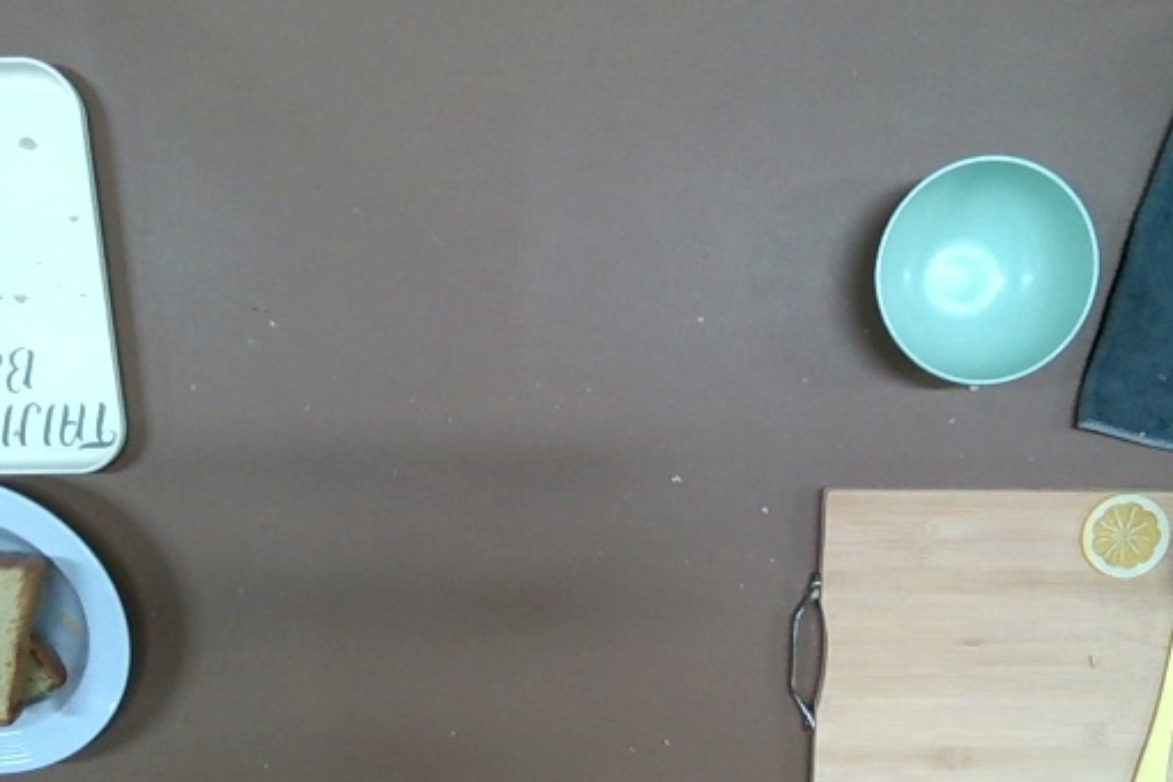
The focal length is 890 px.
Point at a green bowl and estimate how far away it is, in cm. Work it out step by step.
Location: (990, 251)
Endpoints: (986, 157), (986, 382)
Size in pixels = 382 - 157 = 225 px
Physical size ≈ 13.4 cm
Depth = focal length * physical size / size in pixels = 890 * 13.4 / 225 = 53.0 cm
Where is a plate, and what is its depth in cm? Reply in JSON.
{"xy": [81, 612], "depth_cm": 61.5}
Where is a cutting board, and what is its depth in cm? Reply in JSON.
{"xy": [990, 677], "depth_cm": 62.0}
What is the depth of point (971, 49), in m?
0.555
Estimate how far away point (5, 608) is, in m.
0.581
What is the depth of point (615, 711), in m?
0.644
